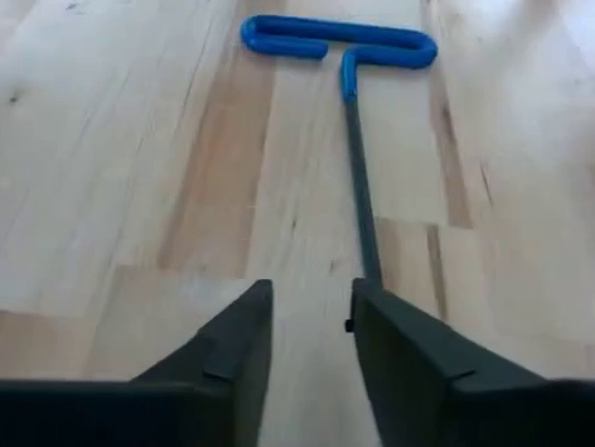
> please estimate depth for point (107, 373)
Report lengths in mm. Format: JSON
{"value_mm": 117}
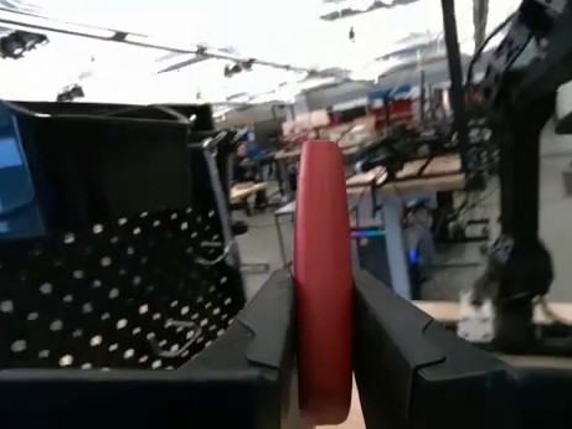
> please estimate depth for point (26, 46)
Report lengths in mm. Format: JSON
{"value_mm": 3977}
